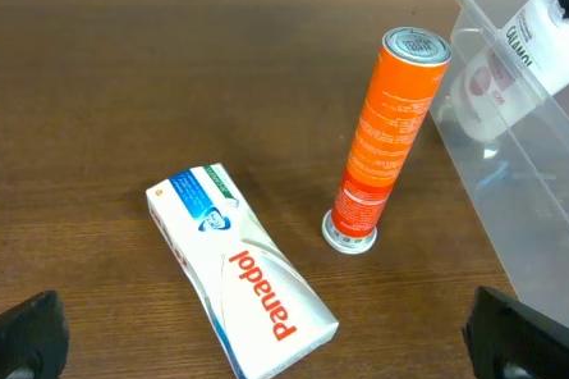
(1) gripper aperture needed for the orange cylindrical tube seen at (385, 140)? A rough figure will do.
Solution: 3 centimetres
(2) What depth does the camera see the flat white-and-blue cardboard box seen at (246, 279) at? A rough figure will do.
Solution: The depth is 21 centimetres.
